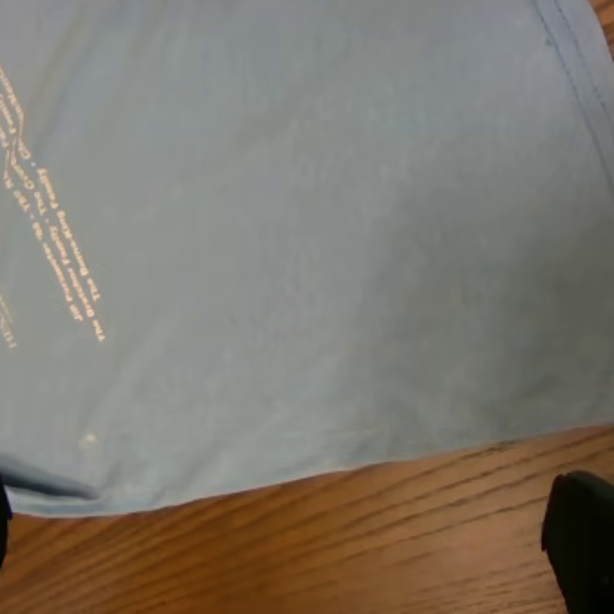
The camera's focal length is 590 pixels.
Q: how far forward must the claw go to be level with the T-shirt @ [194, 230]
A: Measured along the approach axis, the fingertips are short of the T-shirt @ [194, 230] by 7.6 in.
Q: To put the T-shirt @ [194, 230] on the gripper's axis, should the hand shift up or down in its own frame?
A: In the end effector's frame, the vertical direction toward the T-shirt @ [194, 230] is down.
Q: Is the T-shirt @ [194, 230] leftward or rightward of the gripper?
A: Compared with the jaws, the T-shirt @ [194, 230] is off to the left.
